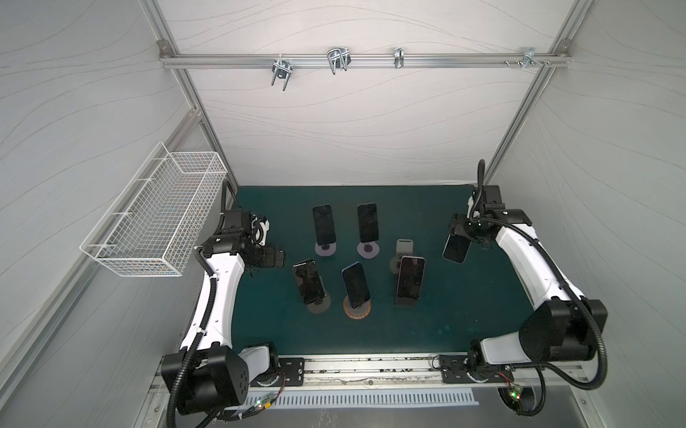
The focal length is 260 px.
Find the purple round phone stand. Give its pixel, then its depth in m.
(368, 250), 1.023 m
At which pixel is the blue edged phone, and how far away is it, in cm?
(354, 279), 79.1 cm
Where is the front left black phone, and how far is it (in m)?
(314, 288), 0.850 m
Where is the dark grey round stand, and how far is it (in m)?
(321, 306), 0.879 m
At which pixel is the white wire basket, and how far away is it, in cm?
(157, 224), 70.4 cm
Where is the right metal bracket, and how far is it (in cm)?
(529, 57), 78.7 cm
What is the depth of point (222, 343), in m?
0.407
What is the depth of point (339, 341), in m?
0.792
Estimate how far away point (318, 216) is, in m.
0.948
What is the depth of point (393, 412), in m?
0.696
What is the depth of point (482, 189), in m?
0.661
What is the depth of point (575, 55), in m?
0.791
